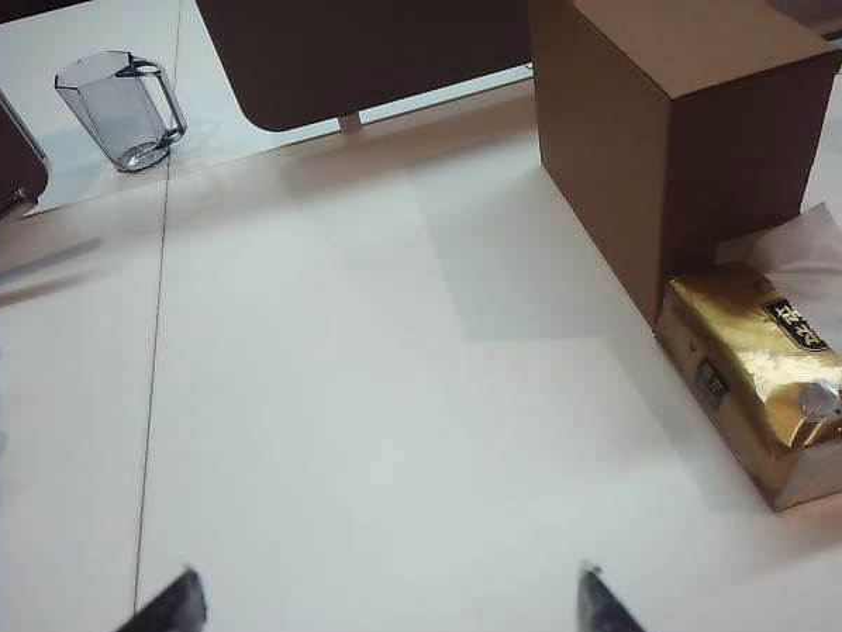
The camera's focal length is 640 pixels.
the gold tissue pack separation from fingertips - 284 millimeters
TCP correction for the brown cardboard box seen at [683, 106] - 121 millimeters to the right / 27 millimeters up
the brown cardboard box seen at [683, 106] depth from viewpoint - 315 millimeters
